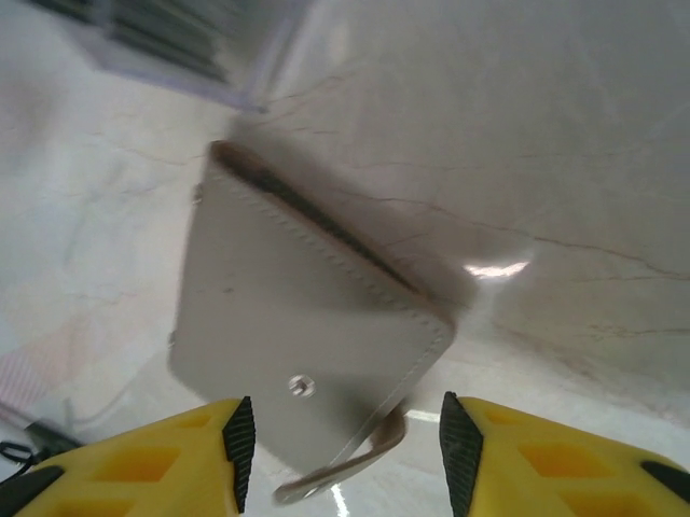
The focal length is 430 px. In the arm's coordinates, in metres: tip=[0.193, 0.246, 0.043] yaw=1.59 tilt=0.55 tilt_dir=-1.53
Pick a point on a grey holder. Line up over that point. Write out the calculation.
Grey holder: at (302, 323)
Going straight down, the gripper lands at: (391, 361)
Offset right in the picture ≈ -0.027 m
Offset up in the picture ≈ 0.004 m
Picture right, in the arm's axes = (cos(yaw), sin(yaw)) = (cos(1.59), sin(1.59)) = (-0.019, 1.000)
Picture up, in the arm's axes = (-sin(yaw), cos(yaw)) = (-1.000, -0.019)
Move = offset right * picture right + offset up * picture up = -0.027 * (-0.019, 1.000) + 0.004 * (-1.000, -0.019) = (-0.003, -0.027) m
Target = tip + move = (0.193, 0.246) + (-0.003, -0.027) = (0.190, 0.219) m
Distance to move = sqrt((-0.003)^2 + (-0.027)^2) = 0.027 m
Already lined up (within 0.02 m)? 0.027 >= 0.02, so no
